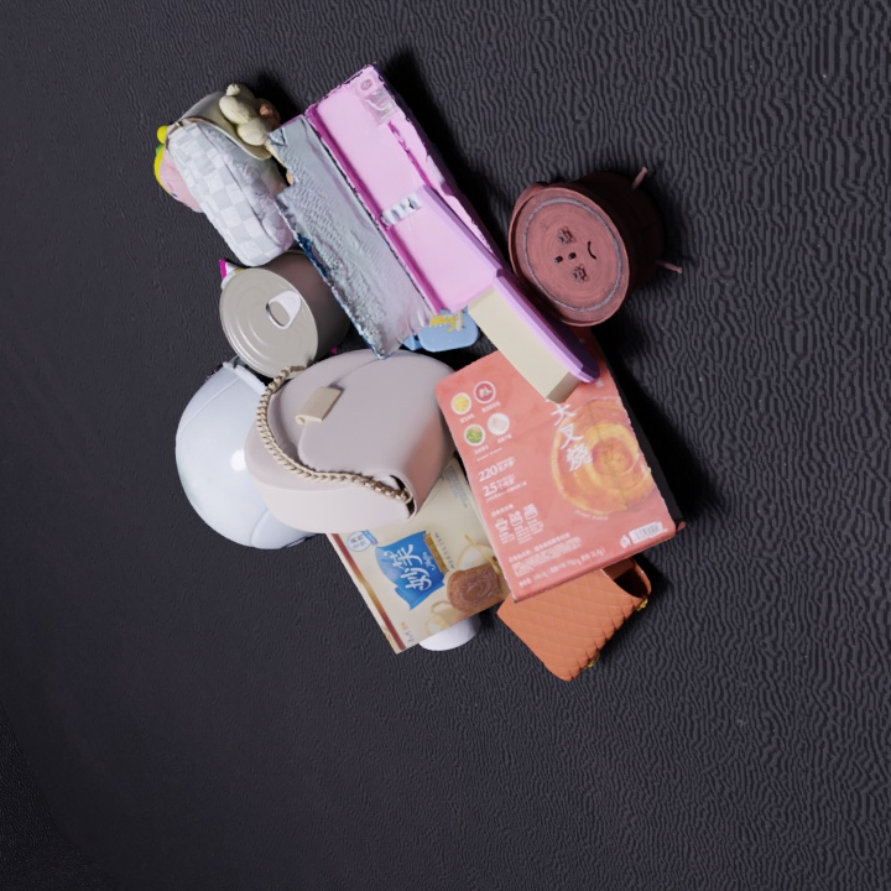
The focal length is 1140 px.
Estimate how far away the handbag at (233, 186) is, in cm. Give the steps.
Edge pixels: (238, 83), (239, 262)
Actual size: about 18.6 cm
Apparent size = sqrt((239 - 238)^2 + (262 - 83)^2) = 179 px
Depth = focal length * actual size / apparent size = 1140 * 18.6 / 179 = 118.5 cm
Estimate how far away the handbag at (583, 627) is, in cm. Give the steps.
Edge pixels: (533, 654), (633, 559)
Actual size: about 14.2 cm
Apparent size = sqrt((633 - 533)^2 + (654 - 559)^2) = 138 px
Depth = focal length * actual size / apparent size = 1140 * 14.2 / 138 = 117.3 cm
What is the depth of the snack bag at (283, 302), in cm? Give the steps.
Edge pixels: (218, 314), (346, 315)
Actual size: about 15.1 cm
Apparent size = sqrt((346 - 218)^2 + (315 - 314)^2) = 128 px
Depth = focal length * actual size / apparent size = 1140 * 15.1 / 128 = 134.5 cm
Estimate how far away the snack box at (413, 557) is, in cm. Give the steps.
Edge pixels: (453, 458), (396, 652)
Actual size: about 21.5 cm
Apparent size = sqrt((453 - 396)^2 + (652 - 458)^2) = 202 px
Depth = focal length * actual size / apparent size = 1140 * 21.5 / 202 = 121.3 cm
